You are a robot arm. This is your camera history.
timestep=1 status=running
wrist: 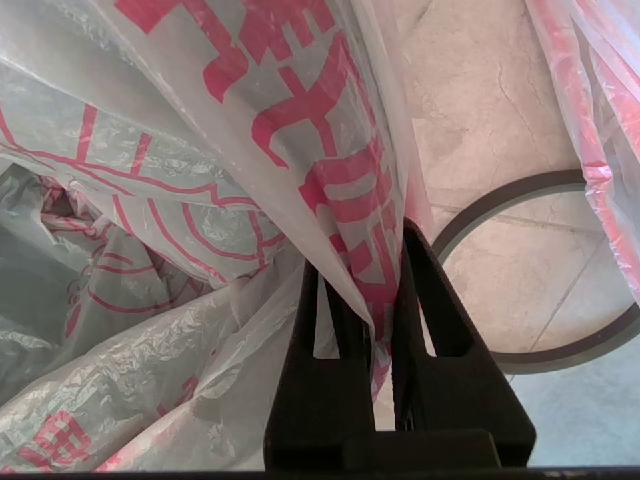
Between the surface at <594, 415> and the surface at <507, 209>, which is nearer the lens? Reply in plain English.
Pretty sure it's the surface at <507, 209>.
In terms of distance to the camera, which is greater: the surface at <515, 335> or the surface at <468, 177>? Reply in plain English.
I think the surface at <515, 335>.
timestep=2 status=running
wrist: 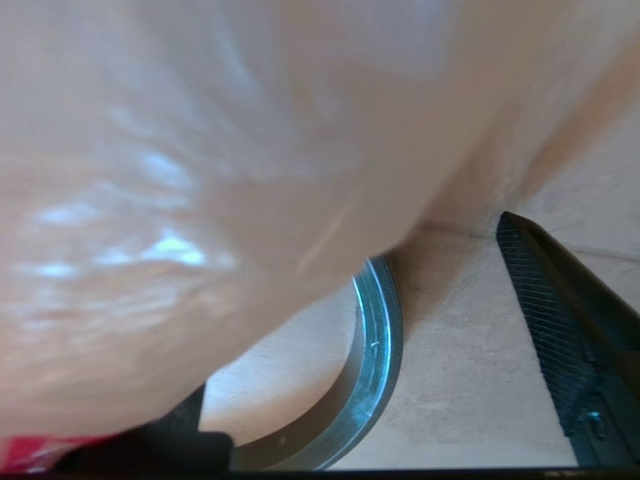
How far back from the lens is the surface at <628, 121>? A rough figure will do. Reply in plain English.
About 101 mm.
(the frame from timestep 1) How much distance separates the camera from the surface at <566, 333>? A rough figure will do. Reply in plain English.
It's about 481 mm away.
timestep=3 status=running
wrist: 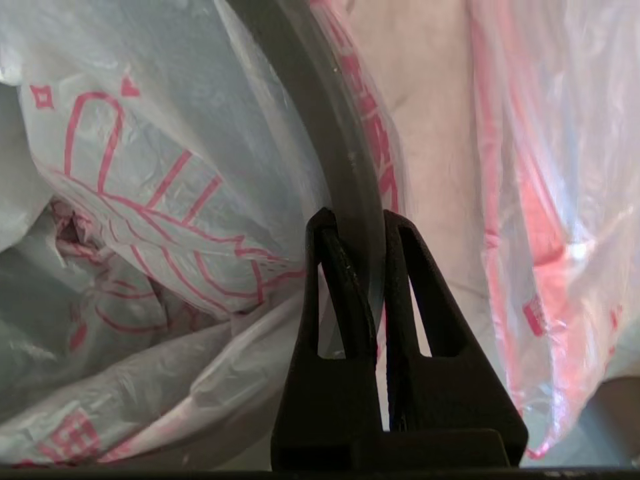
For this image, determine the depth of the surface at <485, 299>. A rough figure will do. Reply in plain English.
About 497 mm.
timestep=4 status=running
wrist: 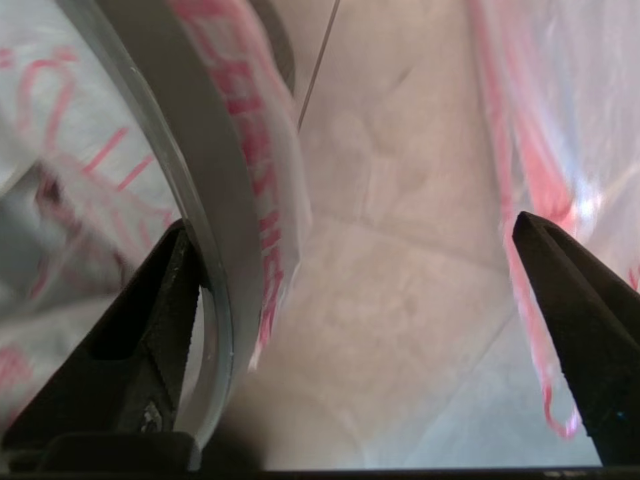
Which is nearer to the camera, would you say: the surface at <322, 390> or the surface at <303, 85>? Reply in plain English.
The surface at <303, 85> is closer to the camera.
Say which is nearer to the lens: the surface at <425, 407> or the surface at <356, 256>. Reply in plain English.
The surface at <356, 256> is in front.
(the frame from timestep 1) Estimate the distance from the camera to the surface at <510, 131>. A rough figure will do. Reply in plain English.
Roughly 346 mm from the viewpoint.
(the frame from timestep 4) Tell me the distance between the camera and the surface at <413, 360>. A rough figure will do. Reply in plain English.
About 541 mm.
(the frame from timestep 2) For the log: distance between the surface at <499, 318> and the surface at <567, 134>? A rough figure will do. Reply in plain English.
Around 66 mm, point to point.
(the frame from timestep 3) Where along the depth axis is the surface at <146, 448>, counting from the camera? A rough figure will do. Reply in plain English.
I'd estimate 170 mm.
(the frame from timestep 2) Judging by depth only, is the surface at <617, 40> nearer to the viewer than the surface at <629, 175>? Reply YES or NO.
YES.
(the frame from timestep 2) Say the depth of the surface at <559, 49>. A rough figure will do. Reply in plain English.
Depth: 91 mm.
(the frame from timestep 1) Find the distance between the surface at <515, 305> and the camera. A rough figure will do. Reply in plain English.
Estimated at 454 mm.
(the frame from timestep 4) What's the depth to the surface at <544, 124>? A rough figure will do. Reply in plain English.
I'd say 267 mm.
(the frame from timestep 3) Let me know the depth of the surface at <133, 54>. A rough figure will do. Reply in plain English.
It's about 130 mm away.
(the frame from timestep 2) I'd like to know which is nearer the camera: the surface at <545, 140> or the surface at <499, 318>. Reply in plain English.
It looks like the surface at <545, 140> is nearer.
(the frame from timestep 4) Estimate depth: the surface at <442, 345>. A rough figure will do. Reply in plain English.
Its depth is about 527 mm.
